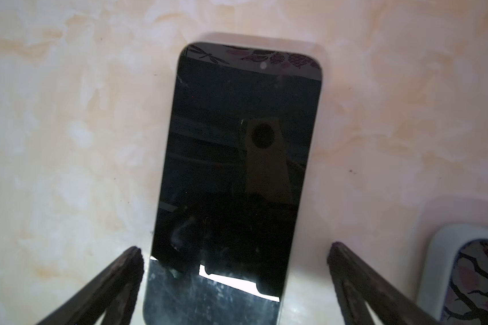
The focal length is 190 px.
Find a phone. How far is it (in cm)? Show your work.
Location: (246, 100)
Opposite edges: (162, 180), (299, 200)
Apparent size = sqrt((299 - 162)^2 + (200 - 180)^2) = 138 px
Physical size: about 7.1 cm
Depth = focal length * physical size / apparent size = 190 * 7.1 / 138 = 9.8 cm
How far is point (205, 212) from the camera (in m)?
0.099
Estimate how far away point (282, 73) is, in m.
0.089
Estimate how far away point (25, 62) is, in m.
0.120
